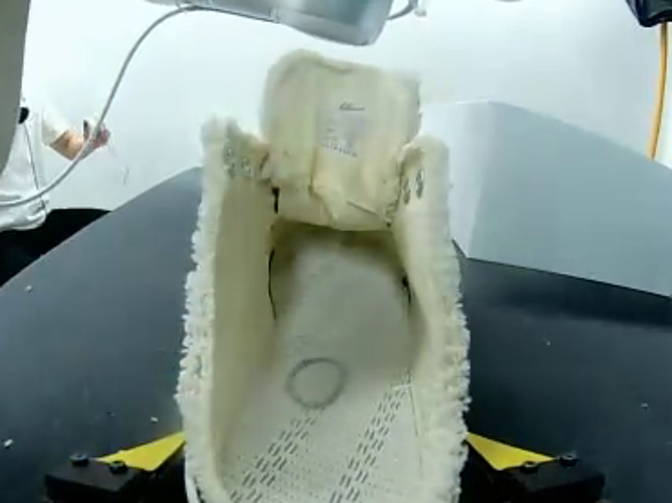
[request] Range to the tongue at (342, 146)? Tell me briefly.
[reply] Seen from the camera, the tongue at (342, 146) lies at a depth of 7.7 inches.
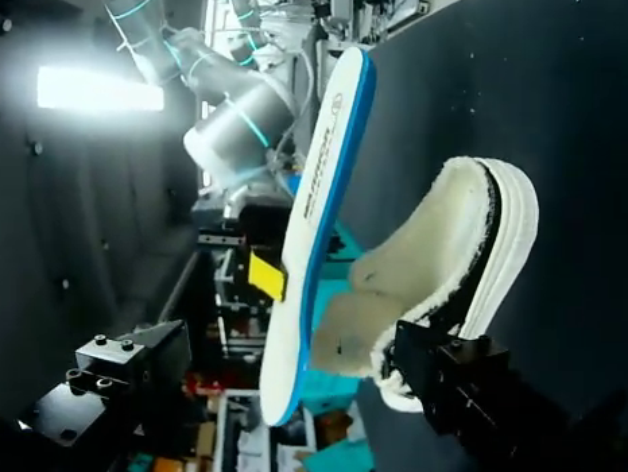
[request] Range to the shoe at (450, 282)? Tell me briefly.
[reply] Seen from the camera, the shoe at (450, 282) lies at a depth of 6.0 inches.
